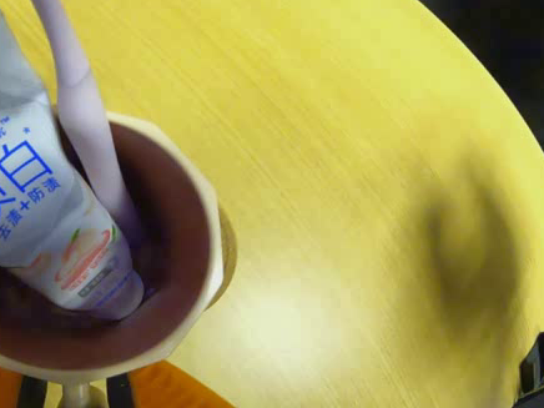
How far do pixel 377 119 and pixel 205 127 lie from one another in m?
0.150

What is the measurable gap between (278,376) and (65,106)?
222 mm

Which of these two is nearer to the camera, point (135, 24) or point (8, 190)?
point (8, 190)

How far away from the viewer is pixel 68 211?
0.080 m

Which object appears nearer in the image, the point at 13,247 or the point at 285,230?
the point at 13,247

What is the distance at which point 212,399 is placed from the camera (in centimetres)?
10.1

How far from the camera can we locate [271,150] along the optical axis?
0.270 metres

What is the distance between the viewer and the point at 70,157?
0.079 metres

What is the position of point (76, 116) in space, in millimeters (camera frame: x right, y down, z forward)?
(-39, -20, 72)

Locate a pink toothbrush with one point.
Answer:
[56,46]

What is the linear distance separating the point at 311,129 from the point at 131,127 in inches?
8.23

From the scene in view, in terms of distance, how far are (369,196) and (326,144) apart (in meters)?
0.054

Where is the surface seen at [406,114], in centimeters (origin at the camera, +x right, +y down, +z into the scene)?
(12.6, -8.1, 33.7)

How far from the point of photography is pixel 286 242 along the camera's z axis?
0.255m

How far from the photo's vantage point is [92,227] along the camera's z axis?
0.091 m

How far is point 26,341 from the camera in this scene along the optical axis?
8.4 cm

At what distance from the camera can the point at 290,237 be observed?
257 millimetres

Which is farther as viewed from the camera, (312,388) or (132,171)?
(312,388)
